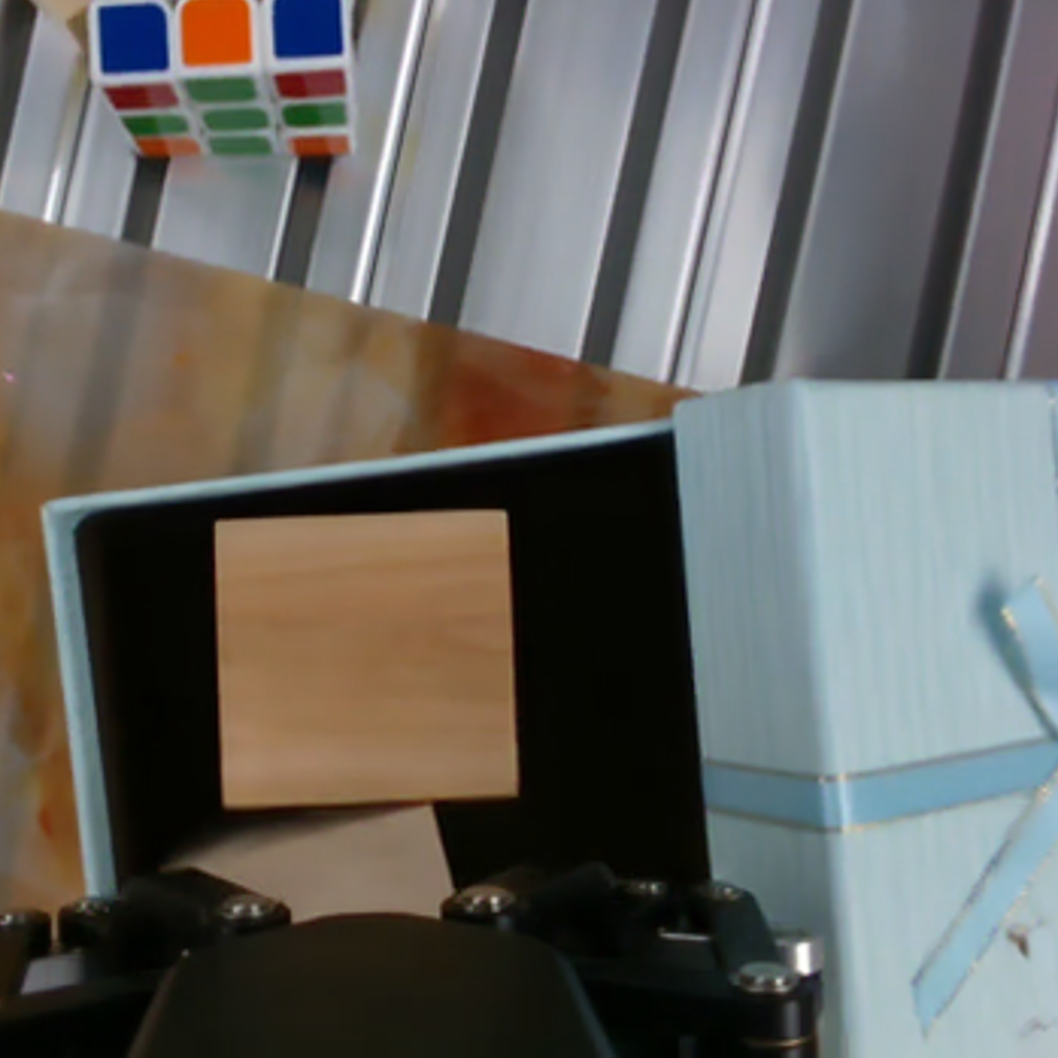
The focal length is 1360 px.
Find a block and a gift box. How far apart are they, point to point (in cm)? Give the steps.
Block: at (359, 598), depth ≈ 27.6 cm
Gift box: at (1001, 704), depth ≈ 25.9 cm
Difference across the image ≈ 12.3 cm
Depth difference = 27.6 − 25.9 = 1.7 cm
Total distance = √(difference across the image² + depth difference²) = √(12.3² + 1.7²) = 12.4 cm
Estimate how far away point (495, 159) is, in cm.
34.3
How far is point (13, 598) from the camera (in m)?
0.337
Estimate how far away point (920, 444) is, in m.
0.254
